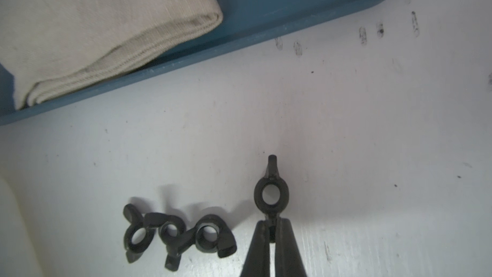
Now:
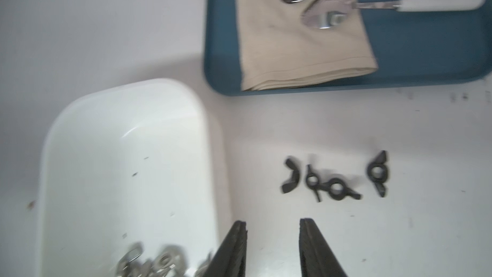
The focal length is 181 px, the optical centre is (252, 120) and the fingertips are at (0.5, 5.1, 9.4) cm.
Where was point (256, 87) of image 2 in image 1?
[31, 99]
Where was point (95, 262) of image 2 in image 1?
out of view
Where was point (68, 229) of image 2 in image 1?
out of view
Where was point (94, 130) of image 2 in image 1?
out of view
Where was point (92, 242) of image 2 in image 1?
out of view
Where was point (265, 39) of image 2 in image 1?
[13, 2]
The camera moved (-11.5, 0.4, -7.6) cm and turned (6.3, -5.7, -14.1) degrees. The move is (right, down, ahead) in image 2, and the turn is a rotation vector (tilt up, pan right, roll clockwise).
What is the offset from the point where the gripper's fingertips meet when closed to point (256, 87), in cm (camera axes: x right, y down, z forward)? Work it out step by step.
Same point in image 1: (31, 99)
Lens distortion: small
Without the rotation = (31, 99) rotated by (-6.3, 5.7, 14.1) degrees = (82, 75)
Disparity in x = 82 − 256 = -174 px
Pixels from centre = 82 − 252 = -170 px
Depth = (focal length × move right − pixels from centre × move ahead) / disparity = (181 × (-11.5) − (-170) × (-7.6)) / (-174) = (-2081.5 − 1292) / (-174) = -3373.5 / (-174) = 19.4 cm
Right of the camera ≈ 0.5 cm
Down from the camera ≈ -3.2 cm
Offset = (right, down, depth) − fingertips = (0.5, -3.2, 19.4) − (0.5, 5.1, 9.4) = (0.0, -8.3, 10.0) cm
If I closed now, would that point be between the fingertips? no
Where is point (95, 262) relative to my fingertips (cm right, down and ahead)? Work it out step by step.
Same point in image 1: out of view, so can't triangulate
Estimated depth ≈ 18.9 cm
Right of the camera ≈ -16.5 cm
Down from the camera ≈ 13.9 cm
Offset = (right, down, depth) − fingertips = (-16.5, 13.9, 18.9) − (0.5, 5.1, 9.4) = (-17.0, 8.8, 9.5) cm
If I closed now, would that point be between the fingertips? no
